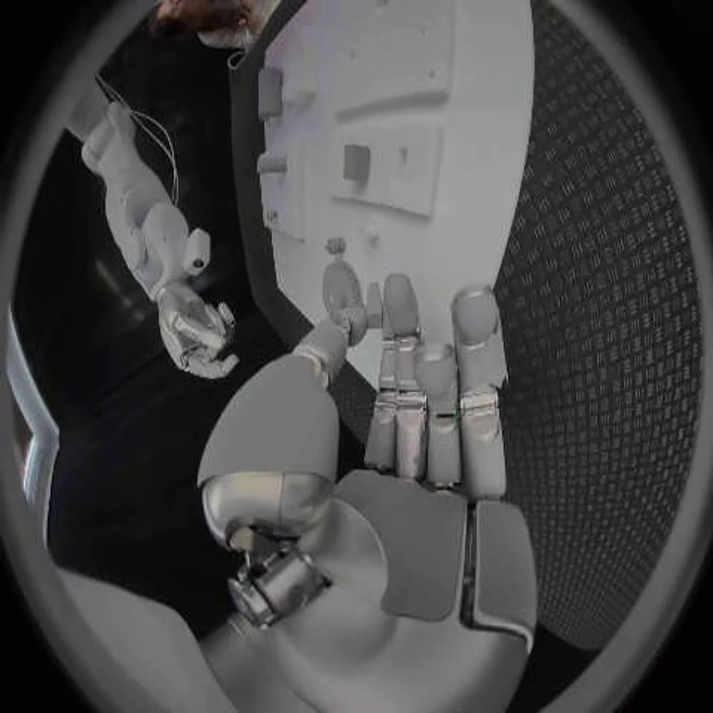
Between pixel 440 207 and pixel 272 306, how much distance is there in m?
0.465

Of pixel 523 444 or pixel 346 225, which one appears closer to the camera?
pixel 523 444

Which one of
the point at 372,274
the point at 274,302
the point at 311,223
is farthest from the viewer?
the point at 274,302

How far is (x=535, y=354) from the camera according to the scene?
0.325ft

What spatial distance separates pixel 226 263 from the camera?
983 mm

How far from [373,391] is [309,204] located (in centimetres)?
20.6

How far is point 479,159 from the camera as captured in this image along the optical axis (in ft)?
0.270

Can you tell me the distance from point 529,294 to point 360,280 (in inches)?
5.89

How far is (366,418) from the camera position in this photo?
11.67 inches

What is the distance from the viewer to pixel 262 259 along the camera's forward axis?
43.5cm

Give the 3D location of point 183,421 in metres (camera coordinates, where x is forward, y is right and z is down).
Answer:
(0.713, -0.837, 0.246)

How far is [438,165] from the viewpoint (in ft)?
0.326

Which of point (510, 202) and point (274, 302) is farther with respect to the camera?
point (274, 302)

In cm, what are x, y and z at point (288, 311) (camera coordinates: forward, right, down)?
(39.7, -14.7, -7.5)

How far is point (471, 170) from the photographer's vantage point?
0.088m

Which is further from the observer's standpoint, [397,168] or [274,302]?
[274,302]

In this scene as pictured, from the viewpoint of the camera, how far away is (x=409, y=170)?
0.110 metres

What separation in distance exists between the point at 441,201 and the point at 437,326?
0.073 m

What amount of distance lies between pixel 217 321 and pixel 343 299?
7.08 inches

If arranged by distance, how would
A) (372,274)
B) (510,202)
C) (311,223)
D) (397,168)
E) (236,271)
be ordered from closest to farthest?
(510,202)
(397,168)
(372,274)
(311,223)
(236,271)

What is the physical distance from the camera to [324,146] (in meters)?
0.162

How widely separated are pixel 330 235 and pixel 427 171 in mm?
131

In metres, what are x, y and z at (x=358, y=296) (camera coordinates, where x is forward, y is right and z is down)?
(0.199, -0.001, -0.049)
